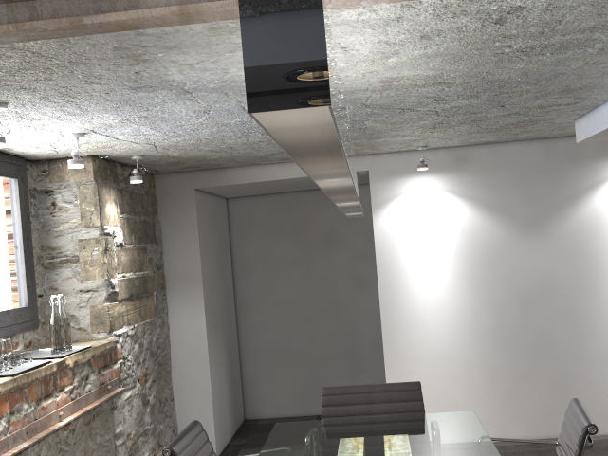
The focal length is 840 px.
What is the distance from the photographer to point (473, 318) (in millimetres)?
6062

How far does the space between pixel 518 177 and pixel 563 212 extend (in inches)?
16.0

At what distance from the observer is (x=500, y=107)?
4.37 m

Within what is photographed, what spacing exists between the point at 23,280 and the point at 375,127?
213cm

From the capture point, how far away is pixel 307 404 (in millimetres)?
7515

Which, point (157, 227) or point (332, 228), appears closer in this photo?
point (157, 227)

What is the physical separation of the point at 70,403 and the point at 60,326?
40 cm

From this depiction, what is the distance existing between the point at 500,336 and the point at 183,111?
3.30 meters

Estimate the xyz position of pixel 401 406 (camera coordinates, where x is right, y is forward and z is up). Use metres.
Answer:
(0.46, 3.91, -0.83)

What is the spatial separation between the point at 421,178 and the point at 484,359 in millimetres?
1384

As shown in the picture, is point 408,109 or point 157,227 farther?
point 157,227

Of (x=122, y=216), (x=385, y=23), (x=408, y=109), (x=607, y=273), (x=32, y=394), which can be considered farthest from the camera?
(x=607, y=273)

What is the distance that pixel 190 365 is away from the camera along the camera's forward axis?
622cm

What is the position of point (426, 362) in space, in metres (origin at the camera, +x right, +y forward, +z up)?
(0.89, 6.09, -0.98)

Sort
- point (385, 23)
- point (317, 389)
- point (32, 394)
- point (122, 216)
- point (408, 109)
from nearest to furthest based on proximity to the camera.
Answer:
point (385, 23) → point (32, 394) → point (408, 109) → point (122, 216) → point (317, 389)

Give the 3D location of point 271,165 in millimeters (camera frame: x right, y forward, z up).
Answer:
(-237, 6201, 460)

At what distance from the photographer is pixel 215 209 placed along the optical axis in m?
7.03

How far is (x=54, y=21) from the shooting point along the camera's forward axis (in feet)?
6.37

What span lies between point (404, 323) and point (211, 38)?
12.9ft

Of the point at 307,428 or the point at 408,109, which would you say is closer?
the point at 307,428

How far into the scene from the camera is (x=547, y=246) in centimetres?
603

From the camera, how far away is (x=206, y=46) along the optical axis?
2.60m

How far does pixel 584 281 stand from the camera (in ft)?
19.7
